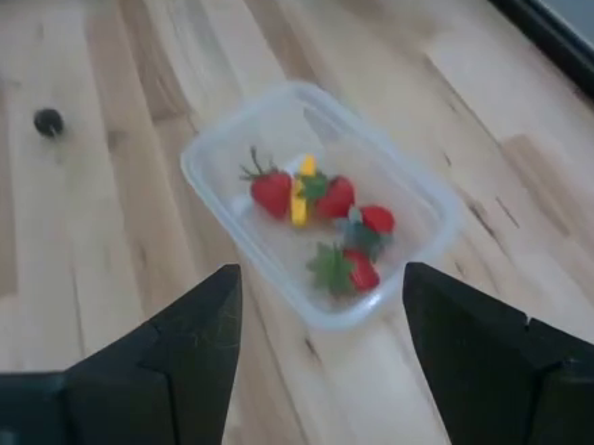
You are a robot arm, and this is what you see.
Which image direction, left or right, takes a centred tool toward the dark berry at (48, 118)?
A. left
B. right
A
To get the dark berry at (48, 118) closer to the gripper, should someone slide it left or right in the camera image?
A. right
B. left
A
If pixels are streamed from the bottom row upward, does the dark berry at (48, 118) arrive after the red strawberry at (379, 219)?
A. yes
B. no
A
